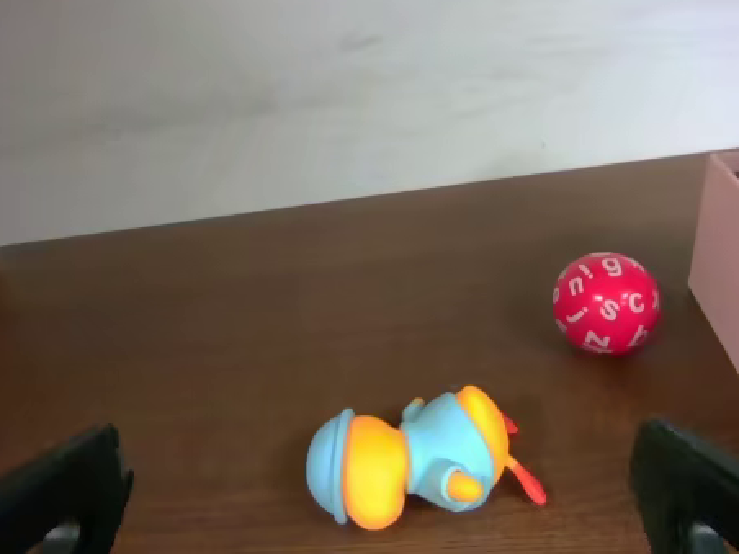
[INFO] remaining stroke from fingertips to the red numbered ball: 208 mm
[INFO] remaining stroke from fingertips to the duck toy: 112 mm
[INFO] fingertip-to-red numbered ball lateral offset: 133 mm to the right
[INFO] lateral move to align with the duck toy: 26 mm to the right
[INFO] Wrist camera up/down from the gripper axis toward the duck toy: down
